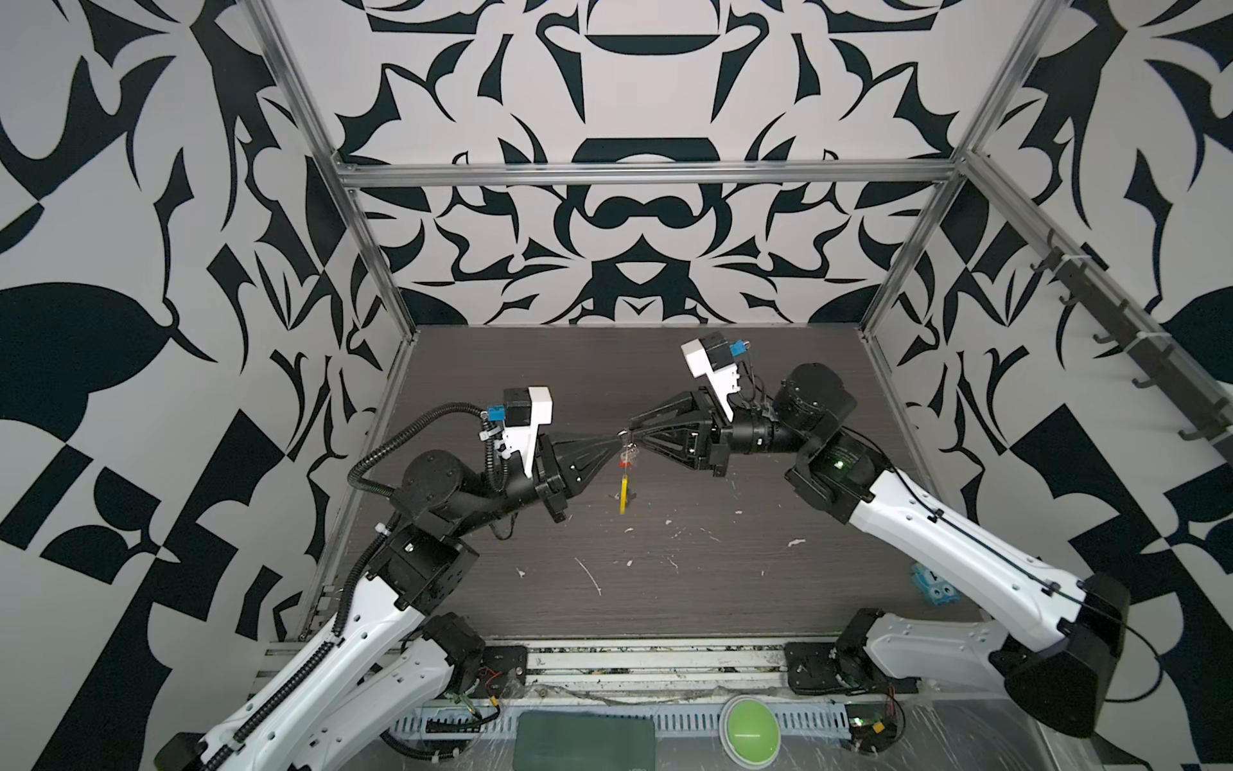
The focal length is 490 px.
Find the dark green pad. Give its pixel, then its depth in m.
(546, 735), 0.685 m
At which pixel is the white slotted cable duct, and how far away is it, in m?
(805, 719), 0.720 m
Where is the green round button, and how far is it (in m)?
(749, 723), 0.692 m
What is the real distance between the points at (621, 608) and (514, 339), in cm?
67.3
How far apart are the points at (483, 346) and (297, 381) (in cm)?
45.9
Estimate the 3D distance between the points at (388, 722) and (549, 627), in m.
0.289
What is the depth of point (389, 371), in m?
1.199
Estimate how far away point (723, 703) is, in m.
0.724
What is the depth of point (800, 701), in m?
0.728
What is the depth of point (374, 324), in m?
1.112
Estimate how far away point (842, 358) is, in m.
1.190
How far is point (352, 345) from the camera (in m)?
1.034
